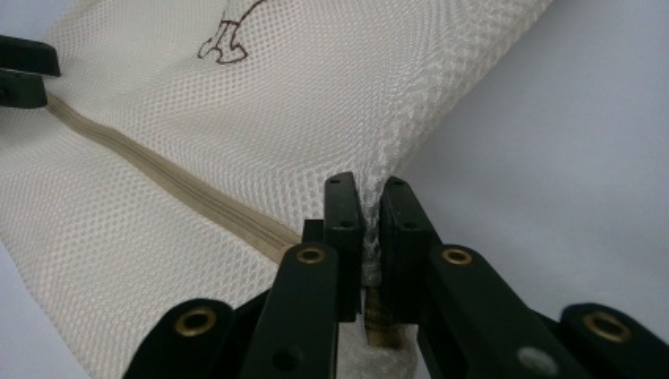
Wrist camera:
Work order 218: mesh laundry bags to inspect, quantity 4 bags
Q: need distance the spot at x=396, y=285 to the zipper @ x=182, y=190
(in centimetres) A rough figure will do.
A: 15
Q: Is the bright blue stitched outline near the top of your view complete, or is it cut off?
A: It's cut off, and it's dark brown, not blue.
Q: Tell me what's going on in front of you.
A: A white mesh fabric item, which looks like a laundry bag, is spread over a plain pale surface. A beige zipper runs across it, and black jaws with brass-coloured rings are closed around its edge. Another dark clip-like part shows at the left.
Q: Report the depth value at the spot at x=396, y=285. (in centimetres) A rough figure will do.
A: 8
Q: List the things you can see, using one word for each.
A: Mesh, zipper, stitching, jaws, surface
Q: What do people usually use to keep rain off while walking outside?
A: An umbrella
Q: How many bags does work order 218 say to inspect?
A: Work order 218 says to inspect 4 bags.
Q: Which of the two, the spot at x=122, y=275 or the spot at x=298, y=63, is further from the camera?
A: spot at x=298, y=63
